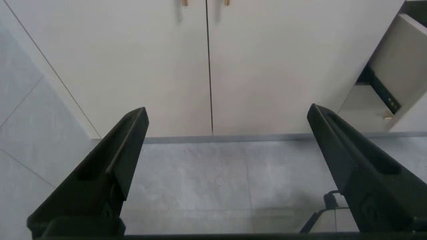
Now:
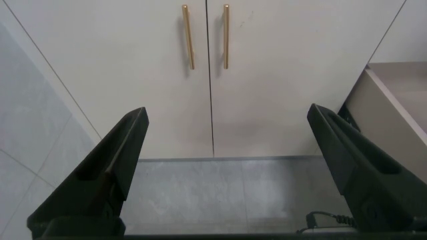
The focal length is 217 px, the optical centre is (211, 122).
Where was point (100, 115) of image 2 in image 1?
[77, 78]
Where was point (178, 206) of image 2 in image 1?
[172, 191]
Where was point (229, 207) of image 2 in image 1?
[230, 191]
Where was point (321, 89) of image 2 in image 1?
[342, 39]
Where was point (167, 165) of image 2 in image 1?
[161, 147]
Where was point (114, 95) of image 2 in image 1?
[91, 48]
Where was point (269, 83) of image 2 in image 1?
[279, 30]
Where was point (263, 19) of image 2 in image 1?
out of view
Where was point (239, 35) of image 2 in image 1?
out of view
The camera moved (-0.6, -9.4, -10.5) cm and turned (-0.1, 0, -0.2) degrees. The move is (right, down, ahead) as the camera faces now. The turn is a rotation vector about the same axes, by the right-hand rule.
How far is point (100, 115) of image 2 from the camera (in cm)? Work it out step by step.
Same point in image 1: (77, 78)
Lens distortion: small
With the camera's turn undone = (77, 78) rotated by (0.1, 0, 0.2) degrees = (77, 77)
Disparity in y = 77 - 115 = -38 px
Pixels from centre = 77 - 122 = -45 px
Depth = (focal length * move down - pixels from centre * move ahead) / disparity = (217 * (-9.4) - (-45) * (-10.5)) / (-38) = (-2039.8 - 472.5) / (-38) = -2512.3 / (-38) = 66.1 cm
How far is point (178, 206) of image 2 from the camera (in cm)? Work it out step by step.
Same point in image 1: (172, 191)
Lens distortion: small
With the camera's turn undone = (172, 191) rotated by (0.1, 0, 0.2) degrees = (172, 190)
Disparity in y = 190 - 206 = -16 px
Pixels from centre = 190 - 122 = 68 px
Depth = (focal length * move down - pixels from centre * move ahead) / disparity = (217 * (-9.4) - 68 * (-10.5)) / (-16) = (-2039.8 - (-714)) / (-16) = -1325.8 / (-16) = 82.9 cm
